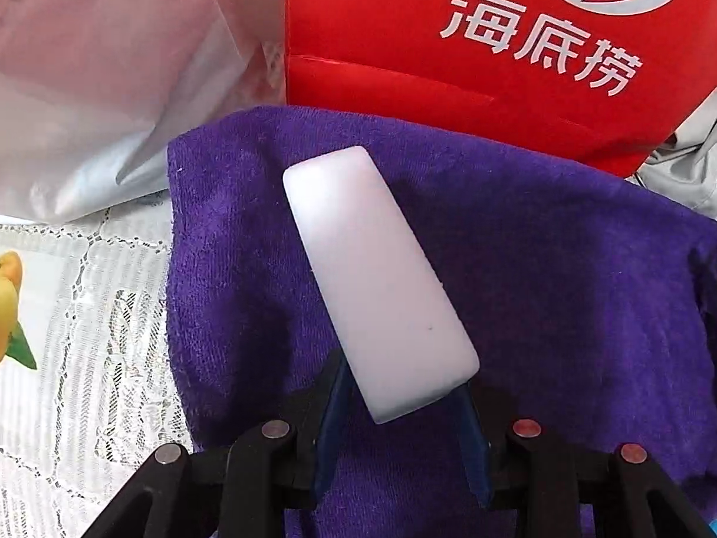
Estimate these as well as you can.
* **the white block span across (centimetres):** 3
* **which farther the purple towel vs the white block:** purple towel
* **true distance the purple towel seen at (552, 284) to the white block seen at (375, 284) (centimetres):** 12
